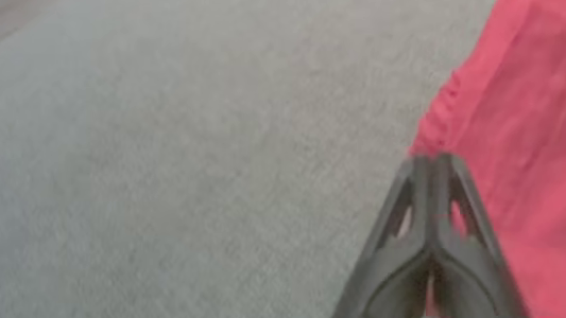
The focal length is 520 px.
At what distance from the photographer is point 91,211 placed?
247mm

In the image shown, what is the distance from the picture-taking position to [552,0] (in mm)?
118

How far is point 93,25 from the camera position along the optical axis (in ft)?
1.249

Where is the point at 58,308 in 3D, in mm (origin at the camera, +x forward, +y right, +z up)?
(222, -79, -55)

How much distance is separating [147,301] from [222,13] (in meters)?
0.177

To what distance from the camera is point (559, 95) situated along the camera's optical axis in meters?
0.109

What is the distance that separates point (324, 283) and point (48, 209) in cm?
14.9

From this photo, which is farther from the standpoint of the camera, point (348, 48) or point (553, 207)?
point (348, 48)

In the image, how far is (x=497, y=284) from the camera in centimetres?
6.7

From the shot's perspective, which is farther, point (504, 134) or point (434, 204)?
point (504, 134)

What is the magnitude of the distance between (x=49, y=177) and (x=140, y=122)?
48 mm

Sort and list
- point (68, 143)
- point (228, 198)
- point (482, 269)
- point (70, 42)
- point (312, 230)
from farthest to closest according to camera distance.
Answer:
point (70, 42) > point (68, 143) > point (228, 198) > point (312, 230) > point (482, 269)

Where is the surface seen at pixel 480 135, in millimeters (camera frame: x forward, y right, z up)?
(114, 45, 5)

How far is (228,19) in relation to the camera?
30.8 centimetres

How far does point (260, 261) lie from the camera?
7.27 inches

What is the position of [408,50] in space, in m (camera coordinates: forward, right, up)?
(0.221, 0.053, 0.047)

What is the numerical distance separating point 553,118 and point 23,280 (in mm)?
217

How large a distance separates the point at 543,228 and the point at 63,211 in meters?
0.212

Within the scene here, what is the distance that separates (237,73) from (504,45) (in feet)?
0.542

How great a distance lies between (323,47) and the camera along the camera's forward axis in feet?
0.822

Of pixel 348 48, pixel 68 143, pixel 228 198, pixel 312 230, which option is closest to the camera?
pixel 312 230

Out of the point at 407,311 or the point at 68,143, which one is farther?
the point at 68,143

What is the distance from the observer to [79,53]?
357 millimetres
